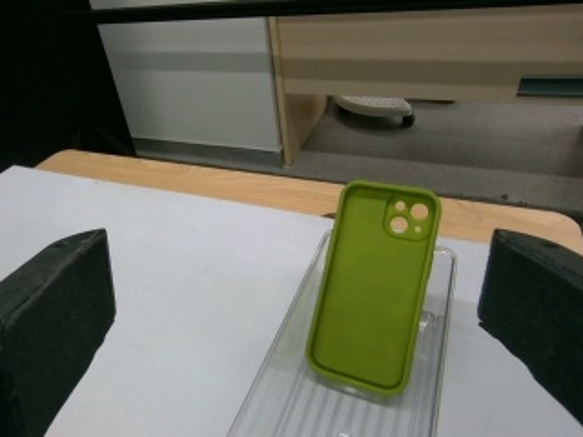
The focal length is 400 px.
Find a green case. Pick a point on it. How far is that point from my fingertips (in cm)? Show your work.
Where the fingertips would meet: pixel (290, 241), depth ≈ 11.2 cm
Green case: pixel (363, 330), depth ≈ 29.5 cm
Ahead = object depth − fingertip depth = 29.5 − 11.2 = 18.3 cm
Right of the fingertips ≈ 6.9 cm
Down from the fingertips ≈ 7.8 cm
Distance = √(ahead² + right² + down²) = √(18.3² + 6.9² + 7.8²) = 21.1 cm
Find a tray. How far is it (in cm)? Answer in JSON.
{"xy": [299, 405], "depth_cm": 28.8}
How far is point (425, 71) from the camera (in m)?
1.285
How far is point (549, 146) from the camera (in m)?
1.606
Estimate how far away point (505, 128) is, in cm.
176.7
